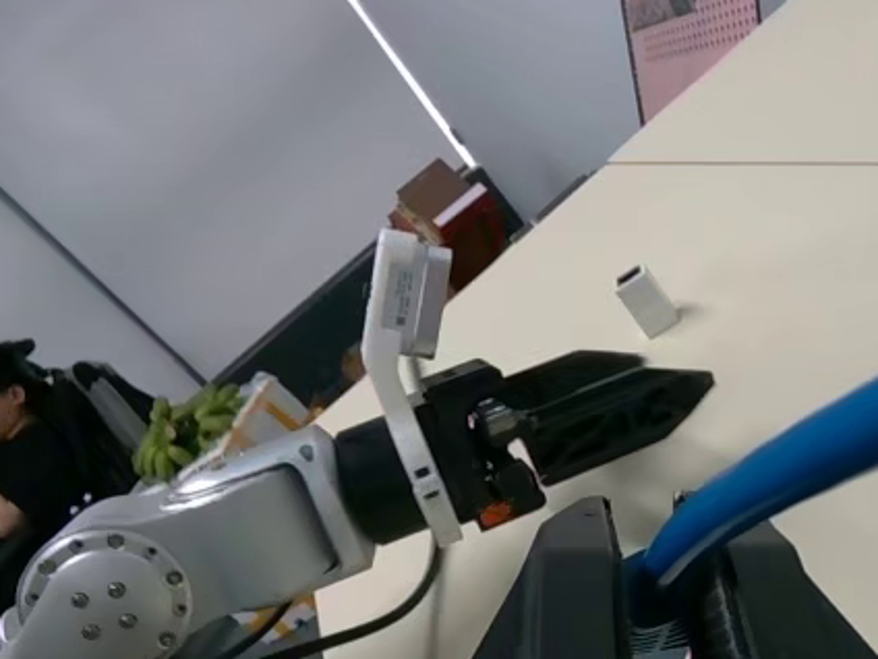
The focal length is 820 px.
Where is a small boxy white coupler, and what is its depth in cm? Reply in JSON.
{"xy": [645, 297], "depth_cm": 41.4}
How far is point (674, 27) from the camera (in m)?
0.945
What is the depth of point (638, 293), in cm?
41.1
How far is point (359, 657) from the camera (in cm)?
38.3
